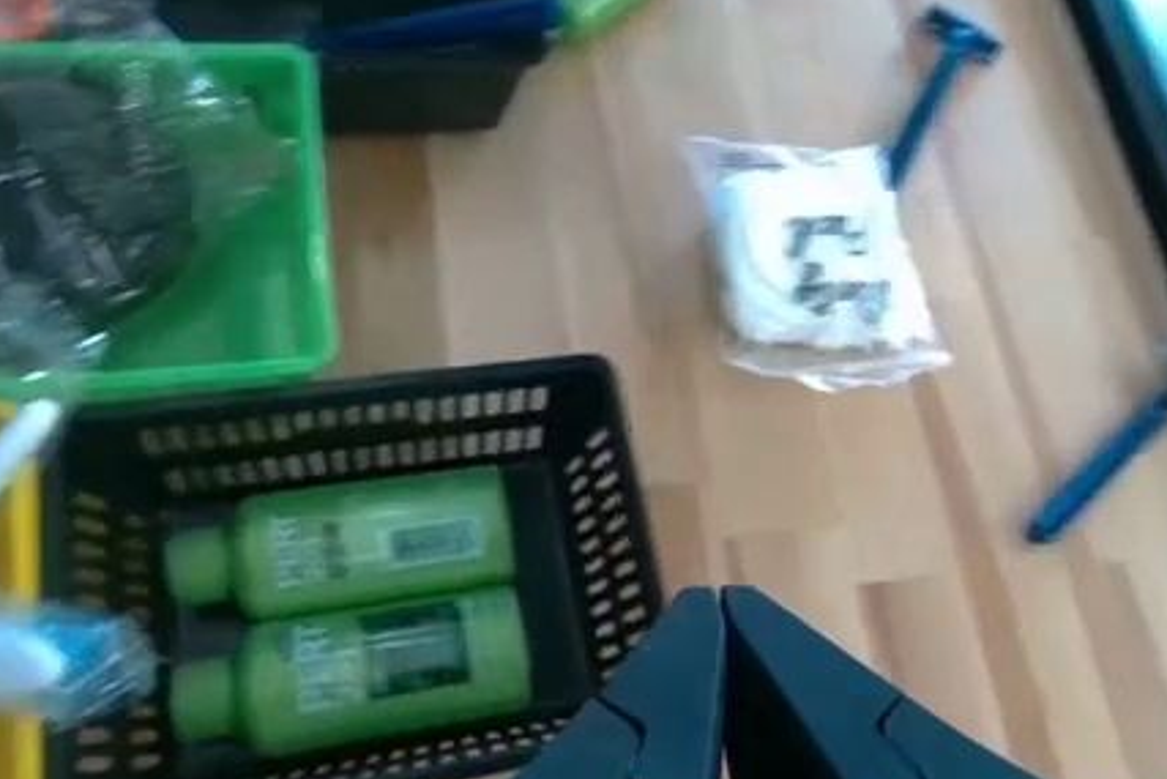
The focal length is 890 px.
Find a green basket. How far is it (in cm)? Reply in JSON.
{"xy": [236, 329], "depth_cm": 29.7}
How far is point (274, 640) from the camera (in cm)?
25.0
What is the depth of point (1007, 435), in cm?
35.1
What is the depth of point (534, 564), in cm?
29.3
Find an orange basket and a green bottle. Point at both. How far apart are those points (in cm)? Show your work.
Orange basket: pixel (12, 23), depth ≈ 26.3 cm
Green bottle: pixel (400, 668), depth ≈ 25.2 cm
Difference across the image ≈ 22.7 cm
Depth difference = 26.3 - 25.2 = 1.1 cm
Straight-line distance = sqrt(difference across the image^2 + depth difference^2) = sqrt(22.7^2 + 1.1^2) = 22.7 cm
